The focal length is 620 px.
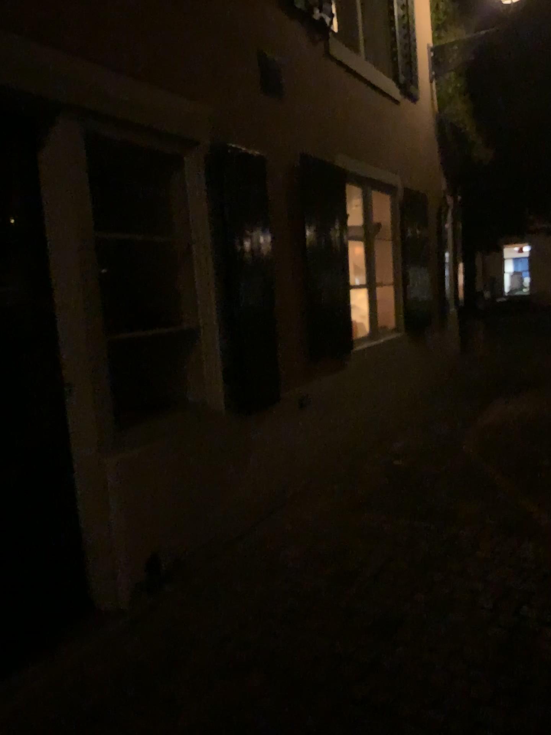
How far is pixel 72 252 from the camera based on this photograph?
270 cm

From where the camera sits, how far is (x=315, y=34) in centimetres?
491

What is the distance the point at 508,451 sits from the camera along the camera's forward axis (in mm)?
4719

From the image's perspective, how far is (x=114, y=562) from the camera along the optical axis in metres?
2.85

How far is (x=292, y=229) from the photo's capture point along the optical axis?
14.1ft

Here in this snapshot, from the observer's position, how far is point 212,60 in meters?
3.49

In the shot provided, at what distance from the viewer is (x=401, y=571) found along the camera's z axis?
10.1 feet

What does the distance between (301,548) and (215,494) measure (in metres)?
0.56

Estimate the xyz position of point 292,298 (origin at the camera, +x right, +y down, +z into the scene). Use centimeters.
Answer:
(13, -42, 430)

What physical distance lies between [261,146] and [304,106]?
861 millimetres

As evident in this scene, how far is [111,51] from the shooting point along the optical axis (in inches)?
110

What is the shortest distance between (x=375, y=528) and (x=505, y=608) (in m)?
0.97

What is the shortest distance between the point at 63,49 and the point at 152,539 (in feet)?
7.20

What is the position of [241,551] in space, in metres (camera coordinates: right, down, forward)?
(-0.18, 1.05, 3.40)

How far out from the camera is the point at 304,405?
441 centimetres

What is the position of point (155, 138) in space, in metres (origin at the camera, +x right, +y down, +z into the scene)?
(-0.60, -1.12, 3.13)

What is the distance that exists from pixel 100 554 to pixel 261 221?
79.1 inches

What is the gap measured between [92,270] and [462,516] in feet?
8.24
